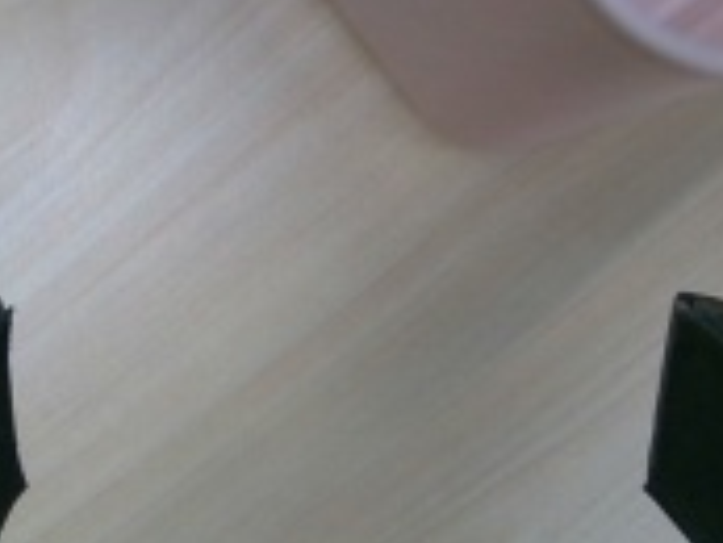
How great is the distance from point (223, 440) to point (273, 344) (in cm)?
2.9

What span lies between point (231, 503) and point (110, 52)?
12.3 cm

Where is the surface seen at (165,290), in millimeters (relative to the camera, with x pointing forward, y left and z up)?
(233, 52, -5)

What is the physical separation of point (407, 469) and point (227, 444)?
0.158ft

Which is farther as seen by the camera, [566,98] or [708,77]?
[566,98]

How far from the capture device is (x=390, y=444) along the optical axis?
24.3 centimetres

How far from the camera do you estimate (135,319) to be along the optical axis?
0.232m

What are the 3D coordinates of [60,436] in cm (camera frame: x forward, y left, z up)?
(22.9, 7.9, -4.3)

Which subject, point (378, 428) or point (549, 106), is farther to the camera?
point (378, 428)

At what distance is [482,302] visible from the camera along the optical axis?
0.805ft

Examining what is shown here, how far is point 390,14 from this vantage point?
19.8cm

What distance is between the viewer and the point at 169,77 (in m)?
0.232

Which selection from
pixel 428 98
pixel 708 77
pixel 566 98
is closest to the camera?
pixel 708 77

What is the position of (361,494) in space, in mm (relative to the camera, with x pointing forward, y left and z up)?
(242, 1, -60)

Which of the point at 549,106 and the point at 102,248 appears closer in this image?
the point at 549,106

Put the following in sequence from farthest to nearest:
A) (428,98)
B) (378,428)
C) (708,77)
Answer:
(378,428), (428,98), (708,77)

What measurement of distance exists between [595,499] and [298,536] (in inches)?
3.17

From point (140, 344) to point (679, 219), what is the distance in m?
0.147

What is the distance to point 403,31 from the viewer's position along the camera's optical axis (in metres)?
0.198

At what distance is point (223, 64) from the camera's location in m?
0.234

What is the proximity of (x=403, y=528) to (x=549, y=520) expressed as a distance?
0.040 m

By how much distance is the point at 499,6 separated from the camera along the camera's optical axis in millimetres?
145

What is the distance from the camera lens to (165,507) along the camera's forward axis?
234 millimetres
